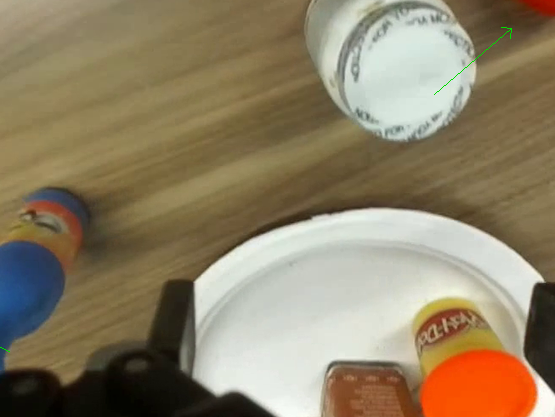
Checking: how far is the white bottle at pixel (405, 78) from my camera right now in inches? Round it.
Its depth is about 7 in.
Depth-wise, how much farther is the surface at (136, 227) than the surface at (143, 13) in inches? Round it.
The surface at (136, 227) is 2 in farther back.
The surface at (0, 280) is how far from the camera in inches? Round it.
The camera is 9 in from the surface at (0, 280).
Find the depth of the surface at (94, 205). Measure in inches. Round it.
About 11 in.
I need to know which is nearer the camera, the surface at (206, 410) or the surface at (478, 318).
The surface at (206, 410) sits closer.
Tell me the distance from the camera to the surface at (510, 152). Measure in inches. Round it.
12 in.
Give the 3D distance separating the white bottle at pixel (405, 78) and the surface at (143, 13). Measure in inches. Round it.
It's about 5 in.
